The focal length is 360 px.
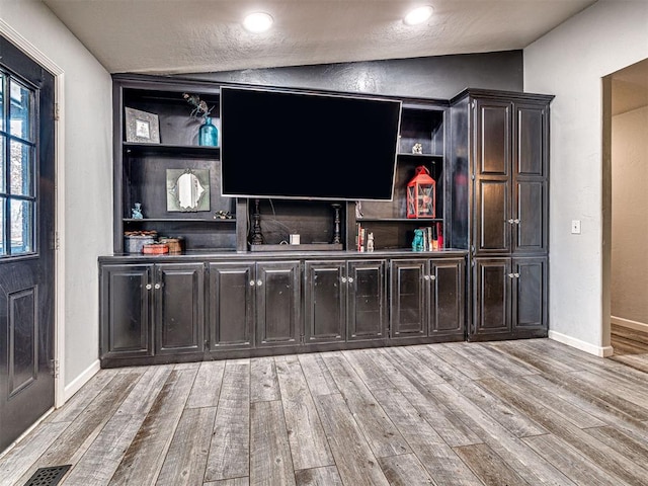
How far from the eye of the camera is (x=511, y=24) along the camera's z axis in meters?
3.24

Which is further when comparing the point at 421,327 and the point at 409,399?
the point at 421,327

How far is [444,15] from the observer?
9.19 ft

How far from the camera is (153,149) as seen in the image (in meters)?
3.24

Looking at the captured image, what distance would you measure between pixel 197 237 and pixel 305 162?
4.09 ft

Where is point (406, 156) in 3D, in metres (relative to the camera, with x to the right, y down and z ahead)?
(0.84, -0.88, 3.64)

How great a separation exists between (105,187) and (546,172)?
3974 mm

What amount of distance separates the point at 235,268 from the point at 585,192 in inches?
123

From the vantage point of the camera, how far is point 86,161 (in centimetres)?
254

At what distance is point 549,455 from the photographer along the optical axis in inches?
67.2

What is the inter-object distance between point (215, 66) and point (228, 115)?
0.48m

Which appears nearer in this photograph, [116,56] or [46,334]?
[46,334]

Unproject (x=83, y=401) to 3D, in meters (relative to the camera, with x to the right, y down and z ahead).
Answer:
(-1.52, 1.00, 2.26)

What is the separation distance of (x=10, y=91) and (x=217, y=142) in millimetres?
1624

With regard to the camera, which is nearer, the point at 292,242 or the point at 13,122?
the point at 13,122

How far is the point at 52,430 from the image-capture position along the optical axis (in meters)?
1.93

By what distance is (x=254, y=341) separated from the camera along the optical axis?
9.89 ft

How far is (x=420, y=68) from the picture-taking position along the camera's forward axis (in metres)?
3.70

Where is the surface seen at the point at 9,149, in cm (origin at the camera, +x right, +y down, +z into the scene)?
(-158, -47, 180)

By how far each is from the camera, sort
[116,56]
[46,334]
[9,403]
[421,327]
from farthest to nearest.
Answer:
[421,327] → [116,56] → [46,334] → [9,403]

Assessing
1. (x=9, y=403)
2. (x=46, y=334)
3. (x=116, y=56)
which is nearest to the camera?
(x=9, y=403)

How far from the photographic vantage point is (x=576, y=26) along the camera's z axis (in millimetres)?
3234

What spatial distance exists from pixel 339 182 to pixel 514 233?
1758 mm
